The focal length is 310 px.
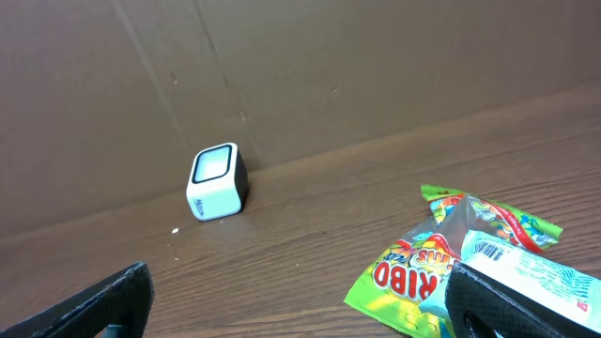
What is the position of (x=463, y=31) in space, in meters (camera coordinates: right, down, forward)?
(0.289, -0.238, 0.527)

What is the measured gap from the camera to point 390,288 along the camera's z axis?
0.275 m

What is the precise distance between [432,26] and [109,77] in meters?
0.614

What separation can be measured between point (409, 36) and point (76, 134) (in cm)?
71.0

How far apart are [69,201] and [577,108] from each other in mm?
1054

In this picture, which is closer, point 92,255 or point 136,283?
point 136,283

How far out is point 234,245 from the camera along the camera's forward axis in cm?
44.2

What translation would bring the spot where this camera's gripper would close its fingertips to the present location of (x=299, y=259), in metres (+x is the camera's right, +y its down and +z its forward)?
(0.002, 0.078, 0.278)

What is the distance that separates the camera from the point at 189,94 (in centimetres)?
60.4

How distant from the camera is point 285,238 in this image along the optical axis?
42.0cm

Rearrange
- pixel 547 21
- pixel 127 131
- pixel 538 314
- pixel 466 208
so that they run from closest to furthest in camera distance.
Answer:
pixel 538 314 < pixel 466 208 < pixel 547 21 < pixel 127 131

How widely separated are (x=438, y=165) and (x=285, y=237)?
252 millimetres

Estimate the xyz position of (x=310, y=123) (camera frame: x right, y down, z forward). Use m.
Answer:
(0.026, -0.089, 0.618)

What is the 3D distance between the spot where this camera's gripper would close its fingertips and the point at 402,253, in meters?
0.228

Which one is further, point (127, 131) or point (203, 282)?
point (127, 131)

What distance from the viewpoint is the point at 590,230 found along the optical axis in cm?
28.4

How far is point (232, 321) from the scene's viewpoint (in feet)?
1.051

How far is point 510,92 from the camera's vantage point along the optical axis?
22.36 inches

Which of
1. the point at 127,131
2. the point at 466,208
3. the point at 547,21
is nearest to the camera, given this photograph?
the point at 466,208

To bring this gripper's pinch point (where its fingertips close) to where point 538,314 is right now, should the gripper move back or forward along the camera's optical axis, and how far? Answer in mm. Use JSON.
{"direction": "back", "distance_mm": 33}

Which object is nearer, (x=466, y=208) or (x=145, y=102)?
(x=466, y=208)

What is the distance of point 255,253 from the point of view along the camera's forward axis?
1.348 ft

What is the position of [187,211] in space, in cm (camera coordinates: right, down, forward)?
(-21.3, 8.5, 58.7)

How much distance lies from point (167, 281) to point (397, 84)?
509 mm

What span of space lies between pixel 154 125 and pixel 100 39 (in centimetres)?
18.1

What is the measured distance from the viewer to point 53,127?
2.143 feet

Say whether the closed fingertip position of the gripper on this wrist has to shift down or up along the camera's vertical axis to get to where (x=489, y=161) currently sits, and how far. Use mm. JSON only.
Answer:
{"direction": "up", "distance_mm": 44}
